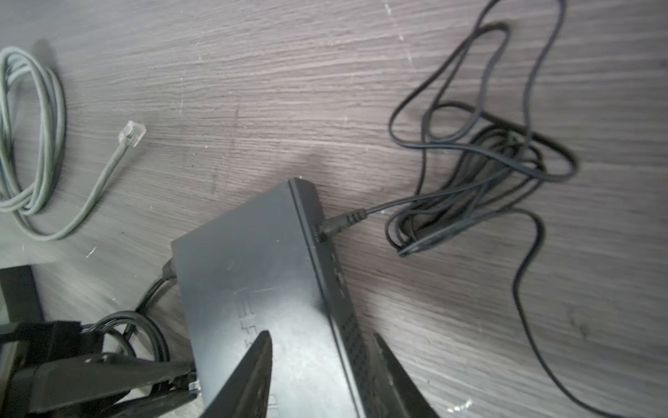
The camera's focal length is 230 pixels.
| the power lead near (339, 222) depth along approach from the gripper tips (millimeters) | 42 |
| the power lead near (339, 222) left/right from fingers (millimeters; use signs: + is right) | +11 |
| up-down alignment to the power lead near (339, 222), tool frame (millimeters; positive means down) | -29 |
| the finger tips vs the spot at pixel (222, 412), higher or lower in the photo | higher |
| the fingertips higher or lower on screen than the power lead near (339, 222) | lower |
